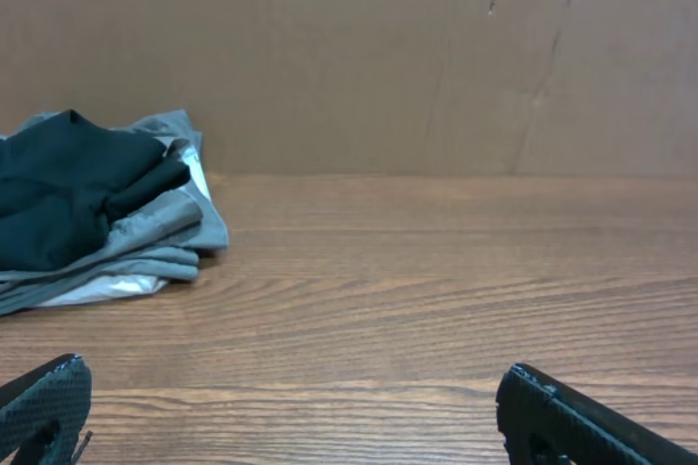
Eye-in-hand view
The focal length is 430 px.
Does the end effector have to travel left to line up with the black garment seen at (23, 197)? yep
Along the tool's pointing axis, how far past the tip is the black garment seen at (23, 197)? approximately 257 millimetres
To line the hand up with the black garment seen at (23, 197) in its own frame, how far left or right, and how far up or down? 227 millimetres to the left and 61 millimetres down
